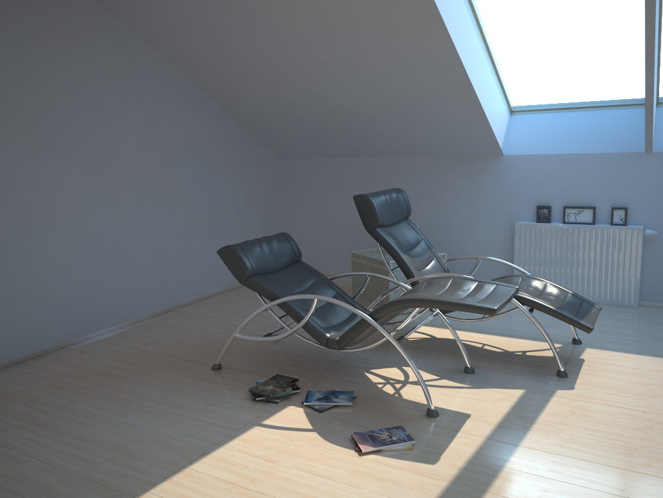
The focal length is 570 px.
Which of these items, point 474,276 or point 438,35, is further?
point 474,276

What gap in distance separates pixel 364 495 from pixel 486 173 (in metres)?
4.35

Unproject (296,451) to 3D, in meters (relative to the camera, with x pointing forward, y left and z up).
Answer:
(3.12, 0.19, -1.10)

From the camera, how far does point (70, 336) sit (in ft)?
16.4

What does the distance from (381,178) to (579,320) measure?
133 inches

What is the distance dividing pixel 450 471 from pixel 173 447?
1.52m

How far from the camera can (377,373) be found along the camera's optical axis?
417 cm

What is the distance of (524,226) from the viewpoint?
237 inches

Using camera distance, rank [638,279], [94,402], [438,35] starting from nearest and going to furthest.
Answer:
[94,402], [438,35], [638,279]

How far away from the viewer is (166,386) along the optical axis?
4.05 metres

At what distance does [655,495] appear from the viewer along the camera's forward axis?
2.64 metres

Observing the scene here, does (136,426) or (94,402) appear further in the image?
(94,402)

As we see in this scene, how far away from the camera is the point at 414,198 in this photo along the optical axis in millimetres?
6724

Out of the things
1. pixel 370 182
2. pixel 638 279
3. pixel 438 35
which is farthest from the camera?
pixel 370 182

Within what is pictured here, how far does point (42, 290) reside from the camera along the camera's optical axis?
474cm

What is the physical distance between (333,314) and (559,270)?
9.51ft

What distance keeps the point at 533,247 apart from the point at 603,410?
2.75 m

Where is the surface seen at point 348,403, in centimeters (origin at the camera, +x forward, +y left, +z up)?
(363, -10, -97)

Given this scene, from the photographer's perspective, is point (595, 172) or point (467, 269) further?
point (467, 269)

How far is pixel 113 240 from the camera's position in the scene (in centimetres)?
533

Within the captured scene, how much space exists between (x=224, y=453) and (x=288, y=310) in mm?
1136

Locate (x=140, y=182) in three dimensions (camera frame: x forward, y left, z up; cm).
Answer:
(556, 185, 64)

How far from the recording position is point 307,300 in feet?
13.8
